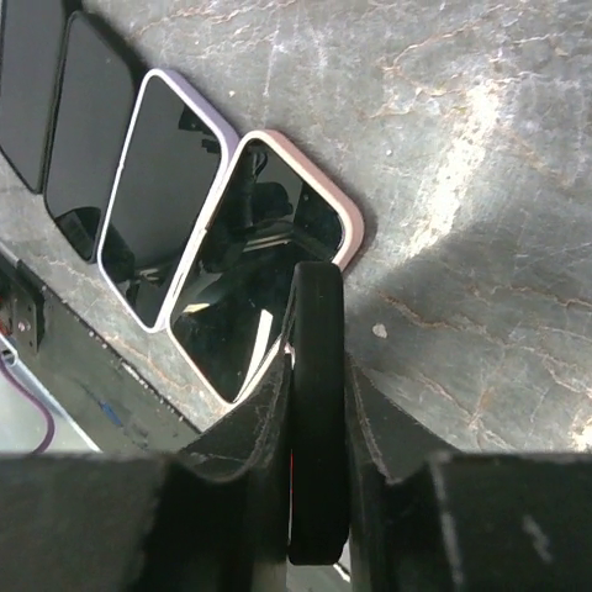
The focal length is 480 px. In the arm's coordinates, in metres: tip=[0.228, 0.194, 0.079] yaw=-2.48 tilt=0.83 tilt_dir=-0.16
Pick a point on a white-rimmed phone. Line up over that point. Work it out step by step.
White-rimmed phone: pixel (181, 144)
Spot straight below the gripper: (420, 306)
Offset right in the image ≈ -0.133 m
Offset up in the image ≈ 0.067 m
Image right, in the arm's axes = (cos(yaw), sin(yaw)) = (cos(-2.48), sin(-2.48)) = (-0.789, -0.614)
Image up, in the arm's axes = (-sin(yaw), cos(yaw)) = (0.614, -0.789)
Move = offset right · image right + offset up · image up = -0.133 · (-0.789, -0.614) + 0.067 · (0.614, -0.789) = (0.146, 0.029) m
New position = tip + move = (0.228, 0.194) + (0.146, 0.029) = (0.374, 0.223) m
Length of the move = √(0.146² + 0.029²) = 0.149 m
Already lined up (within 0.02 m)? 0.149 ≥ 0.02, so no
